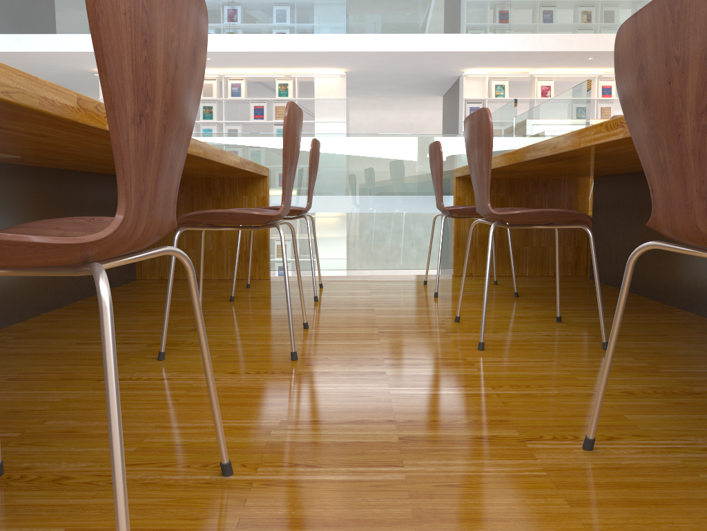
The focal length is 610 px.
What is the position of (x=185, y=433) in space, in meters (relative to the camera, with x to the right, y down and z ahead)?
(-0.31, 0.31, 1.13)

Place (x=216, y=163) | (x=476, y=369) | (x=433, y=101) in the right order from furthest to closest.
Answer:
(x=433, y=101), (x=216, y=163), (x=476, y=369)

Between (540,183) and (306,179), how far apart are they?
4.31ft

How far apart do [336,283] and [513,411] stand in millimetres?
2005

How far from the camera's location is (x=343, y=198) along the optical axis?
3.46m

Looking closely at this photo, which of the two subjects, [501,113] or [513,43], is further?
[513,43]

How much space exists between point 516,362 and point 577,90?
257 cm

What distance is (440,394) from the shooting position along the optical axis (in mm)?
1358

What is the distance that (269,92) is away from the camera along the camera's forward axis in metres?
11.2

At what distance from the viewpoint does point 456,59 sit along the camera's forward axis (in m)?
8.30

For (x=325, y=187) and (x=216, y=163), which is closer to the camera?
(x=216, y=163)

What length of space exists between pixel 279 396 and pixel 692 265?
179 cm

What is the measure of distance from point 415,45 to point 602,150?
22.1 ft

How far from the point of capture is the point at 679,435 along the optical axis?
1.12 meters

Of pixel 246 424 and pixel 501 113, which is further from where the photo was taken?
pixel 501 113

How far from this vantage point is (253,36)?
25.8ft

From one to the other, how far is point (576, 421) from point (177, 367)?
97 centimetres

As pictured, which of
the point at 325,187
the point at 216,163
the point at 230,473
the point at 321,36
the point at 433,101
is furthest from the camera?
the point at 433,101

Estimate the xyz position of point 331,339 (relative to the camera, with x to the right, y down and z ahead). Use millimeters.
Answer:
(-69, 230, 1894)

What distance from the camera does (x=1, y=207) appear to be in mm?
2057

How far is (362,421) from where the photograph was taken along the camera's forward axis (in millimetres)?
1193

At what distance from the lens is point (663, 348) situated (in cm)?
179

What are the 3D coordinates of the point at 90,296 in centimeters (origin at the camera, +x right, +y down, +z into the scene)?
(-118, 14, 275)
